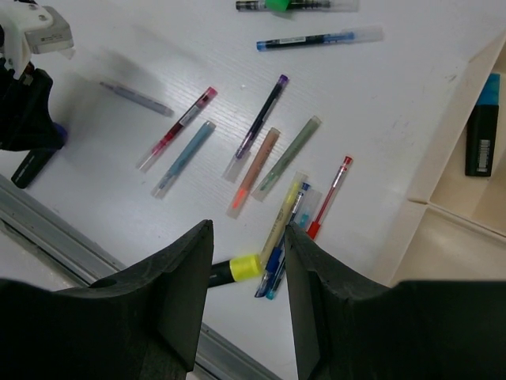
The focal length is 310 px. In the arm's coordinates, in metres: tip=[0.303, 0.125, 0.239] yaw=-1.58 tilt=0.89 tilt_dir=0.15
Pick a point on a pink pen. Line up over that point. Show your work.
Pink pen: at (159, 148)
Going straight down, the gripper lands at: (290, 206)
Gap right in the image ≈ -0.167 m
Gap up in the image ≈ 0.070 m
Image right, in the arm's axes = (cos(yaw), sin(yaw)) = (cos(-1.58), sin(-1.58)) = (-0.009, -1.000)
Image up, in the arm's axes = (-sin(yaw), cos(yaw)) = (1.000, -0.009)
Move = gap right × image right + gap up × image up = -0.167 × (-0.009, -1.000) + 0.070 × (1.000, -0.009) = (0.072, 0.166) m
New position = tip + move = (0.303, 0.125) + (0.072, 0.166) = (0.375, 0.291) m
Distance to move = √(0.072² + 0.166²) = 0.181 m
Lined up before moving (within 0.02 m)? 0.181 ≥ 0.02, so no
